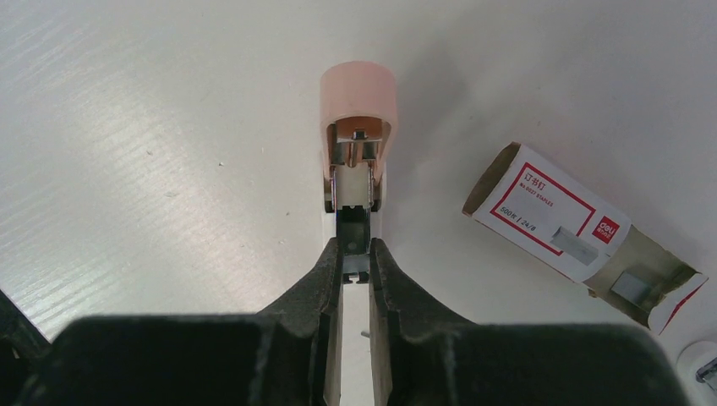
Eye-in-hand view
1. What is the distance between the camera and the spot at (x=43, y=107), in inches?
6.1 in.
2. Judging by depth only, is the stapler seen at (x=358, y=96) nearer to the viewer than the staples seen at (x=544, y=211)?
Yes.
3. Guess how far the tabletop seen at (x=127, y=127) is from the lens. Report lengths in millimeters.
158 mm.
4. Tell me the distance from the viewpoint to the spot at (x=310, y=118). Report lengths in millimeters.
162 mm.
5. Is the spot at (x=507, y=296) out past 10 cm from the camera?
Yes.
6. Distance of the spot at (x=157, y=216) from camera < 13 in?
Yes.
